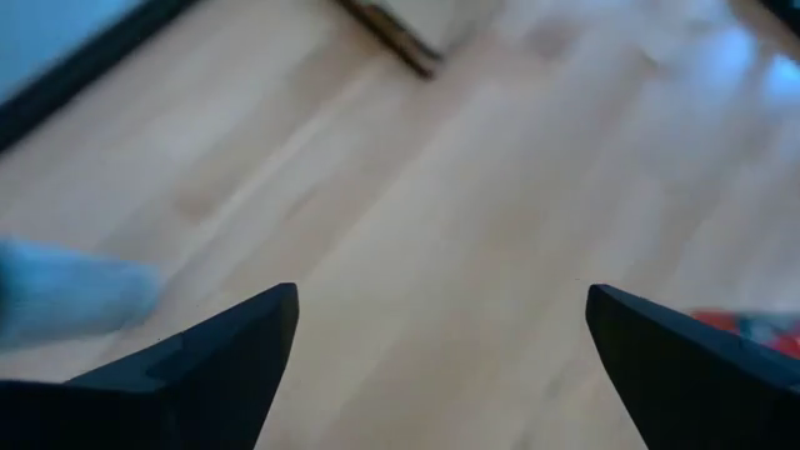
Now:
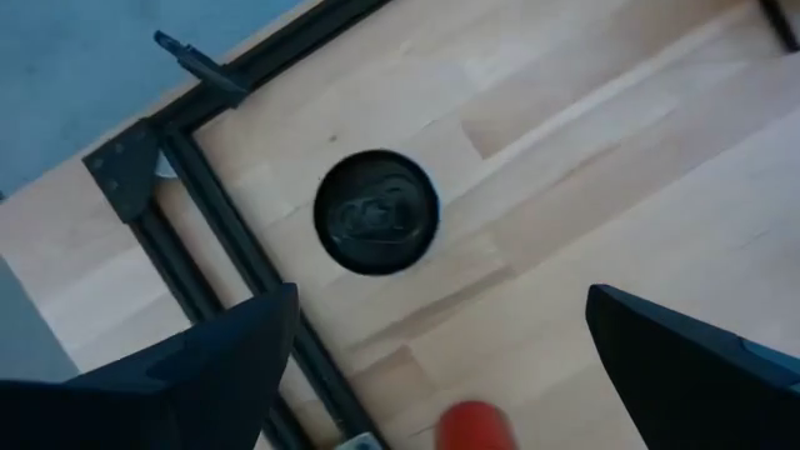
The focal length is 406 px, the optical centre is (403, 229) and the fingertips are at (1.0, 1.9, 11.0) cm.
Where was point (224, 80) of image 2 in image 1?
out of view
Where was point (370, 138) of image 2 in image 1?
[75, 233]
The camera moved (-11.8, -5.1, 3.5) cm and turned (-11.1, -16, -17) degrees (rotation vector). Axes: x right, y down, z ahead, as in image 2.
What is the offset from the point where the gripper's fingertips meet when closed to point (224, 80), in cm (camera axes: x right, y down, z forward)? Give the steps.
In image 1: out of view, so can't triangulate
Depth by eye ≈ 29.5 cm
Right of the camera ≈ -13.2 cm
Down from the camera ≈ -10.9 cm
From the fingertips = (right, down, depth) - fingertips = (-13.2, -10.9, 29.5) - (1.0, 1.9, 11.0) = (-14.2, -12.8, 18.5) cm
Between the fingers? no
